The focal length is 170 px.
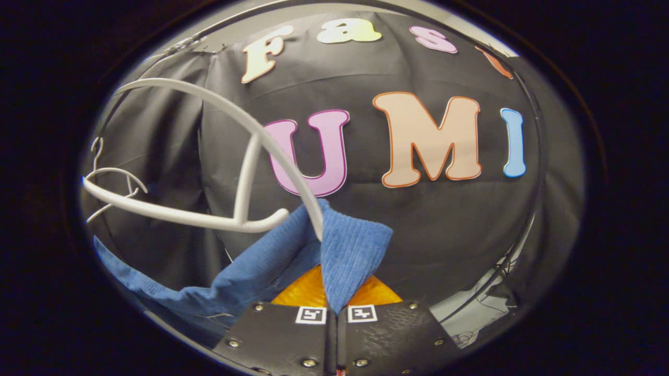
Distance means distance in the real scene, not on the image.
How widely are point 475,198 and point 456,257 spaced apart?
0.293 meters

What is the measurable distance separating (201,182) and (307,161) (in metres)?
0.503

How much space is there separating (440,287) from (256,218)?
91.9cm

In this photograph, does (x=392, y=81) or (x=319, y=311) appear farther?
(x=392, y=81)

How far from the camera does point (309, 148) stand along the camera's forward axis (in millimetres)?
477

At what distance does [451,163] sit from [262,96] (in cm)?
66.7

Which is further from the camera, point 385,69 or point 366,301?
point 385,69

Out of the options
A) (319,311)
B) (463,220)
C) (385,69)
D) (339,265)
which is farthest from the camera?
(463,220)

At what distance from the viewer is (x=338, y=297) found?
0.264 ft

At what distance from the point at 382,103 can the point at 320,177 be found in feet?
1.000

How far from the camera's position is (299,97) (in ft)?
1.405

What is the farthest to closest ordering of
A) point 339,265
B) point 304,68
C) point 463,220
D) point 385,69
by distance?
1. point 463,220
2. point 304,68
3. point 385,69
4. point 339,265

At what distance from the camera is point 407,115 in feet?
1.258

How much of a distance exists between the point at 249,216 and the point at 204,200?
0.857 feet

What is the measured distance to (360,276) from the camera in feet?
0.309

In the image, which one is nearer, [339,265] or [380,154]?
[339,265]

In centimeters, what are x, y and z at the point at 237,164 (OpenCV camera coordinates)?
(-35.7, -11.5, 51.6)

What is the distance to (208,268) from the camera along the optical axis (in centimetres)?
53.4

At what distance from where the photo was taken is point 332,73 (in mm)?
387

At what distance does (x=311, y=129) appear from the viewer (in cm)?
45.6

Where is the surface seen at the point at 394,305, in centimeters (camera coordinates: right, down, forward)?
(3.0, 6.7, 6.3)

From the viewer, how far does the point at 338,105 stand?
1.371 ft

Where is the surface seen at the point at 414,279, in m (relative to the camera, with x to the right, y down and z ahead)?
(0.335, 0.421, 0.563)
